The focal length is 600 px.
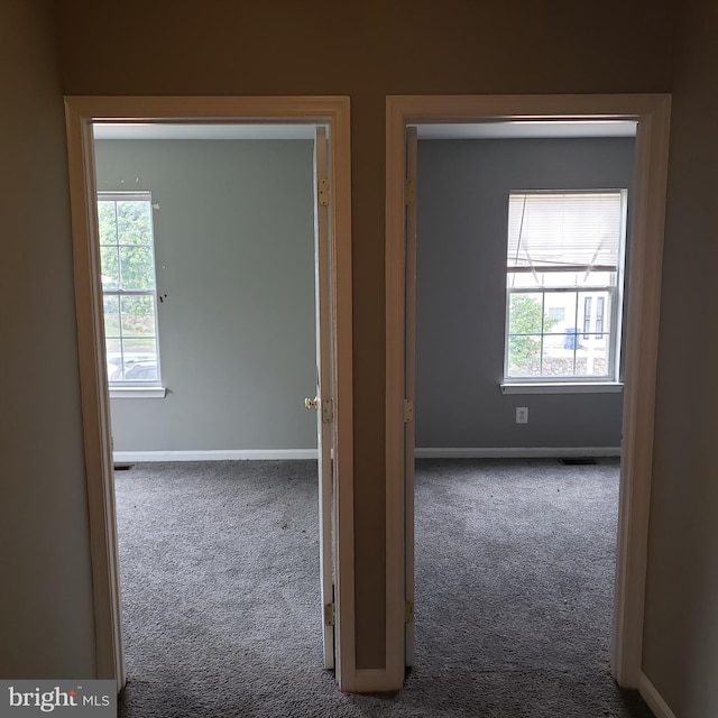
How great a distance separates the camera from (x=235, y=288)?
461 cm

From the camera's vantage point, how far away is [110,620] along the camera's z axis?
82.0 inches

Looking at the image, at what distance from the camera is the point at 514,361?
4781mm

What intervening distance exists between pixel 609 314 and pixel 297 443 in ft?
8.76

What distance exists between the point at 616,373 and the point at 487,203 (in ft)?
5.55

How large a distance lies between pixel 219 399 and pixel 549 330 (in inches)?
104

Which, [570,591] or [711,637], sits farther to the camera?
[570,591]

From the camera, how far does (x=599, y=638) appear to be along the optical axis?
2.47 m

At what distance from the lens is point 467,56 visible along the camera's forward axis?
1.87 meters

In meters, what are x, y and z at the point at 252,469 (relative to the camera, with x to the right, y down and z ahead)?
(-0.80, 0.84, 4.55)

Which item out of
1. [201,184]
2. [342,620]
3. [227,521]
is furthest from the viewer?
[201,184]

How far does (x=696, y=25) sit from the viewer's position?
5.80 ft

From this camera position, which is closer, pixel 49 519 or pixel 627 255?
pixel 49 519

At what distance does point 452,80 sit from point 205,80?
768 millimetres

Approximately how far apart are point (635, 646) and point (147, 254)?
13.2 feet

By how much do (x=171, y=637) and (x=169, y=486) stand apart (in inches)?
72.2

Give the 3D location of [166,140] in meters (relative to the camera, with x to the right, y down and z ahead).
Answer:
(-1.42, -1.61, 4.43)

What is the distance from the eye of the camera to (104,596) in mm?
2068

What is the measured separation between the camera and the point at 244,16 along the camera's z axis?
183cm

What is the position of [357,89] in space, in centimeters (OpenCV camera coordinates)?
(-1, -84, 188)

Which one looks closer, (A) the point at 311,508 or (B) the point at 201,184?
(A) the point at 311,508

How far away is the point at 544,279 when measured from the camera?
15.4ft

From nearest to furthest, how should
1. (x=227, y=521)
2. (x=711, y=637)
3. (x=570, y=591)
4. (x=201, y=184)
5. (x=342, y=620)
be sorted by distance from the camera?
(x=711, y=637) < (x=342, y=620) < (x=570, y=591) < (x=227, y=521) < (x=201, y=184)
